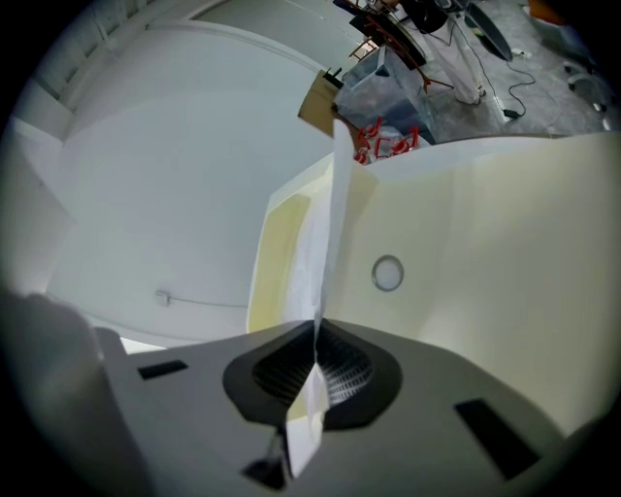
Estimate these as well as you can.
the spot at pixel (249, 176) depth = 796 mm
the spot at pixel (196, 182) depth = 654 mm
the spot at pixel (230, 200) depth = 767 mm
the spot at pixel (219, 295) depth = 801 mm
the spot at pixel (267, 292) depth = 277 mm
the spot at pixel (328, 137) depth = 1006 mm
